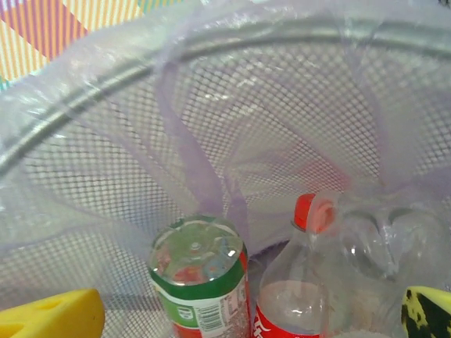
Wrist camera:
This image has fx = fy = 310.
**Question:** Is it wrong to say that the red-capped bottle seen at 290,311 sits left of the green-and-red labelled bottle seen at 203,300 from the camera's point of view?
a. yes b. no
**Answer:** a

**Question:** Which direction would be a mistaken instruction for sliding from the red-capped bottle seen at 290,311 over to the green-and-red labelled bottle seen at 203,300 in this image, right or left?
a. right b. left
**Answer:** a

